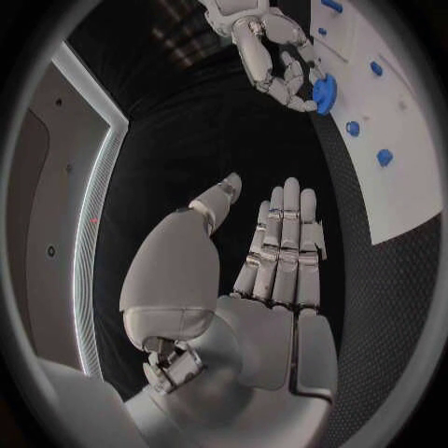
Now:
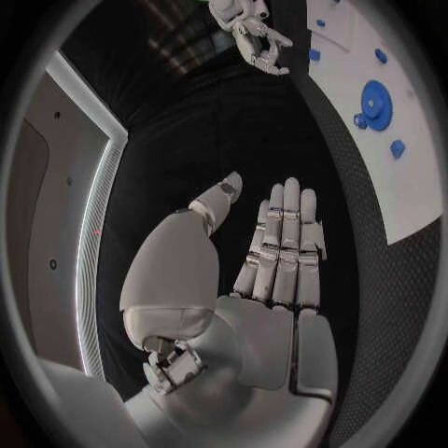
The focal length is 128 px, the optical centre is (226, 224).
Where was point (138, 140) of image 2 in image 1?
[139, 130]
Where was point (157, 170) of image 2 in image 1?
[157, 161]
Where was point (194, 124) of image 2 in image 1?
[195, 118]
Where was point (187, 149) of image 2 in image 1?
[187, 142]
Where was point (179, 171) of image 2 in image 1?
[179, 163]
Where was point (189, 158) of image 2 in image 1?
[190, 151]
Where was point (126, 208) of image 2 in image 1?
[125, 197]
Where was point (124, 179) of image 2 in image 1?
[124, 169]
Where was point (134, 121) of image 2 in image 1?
[135, 111]
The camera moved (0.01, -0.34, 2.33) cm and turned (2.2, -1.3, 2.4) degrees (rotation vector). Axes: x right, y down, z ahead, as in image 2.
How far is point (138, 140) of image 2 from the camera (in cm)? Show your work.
Match in image 1: (139, 130)
Lens distortion: too large to triangulate
Estimated depth ≈ 112.5 cm
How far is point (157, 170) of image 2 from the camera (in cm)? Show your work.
Match in image 1: (157, 161)
Lens distortion: too large to triangulate
Estimated depth ≈ 83.4 cm
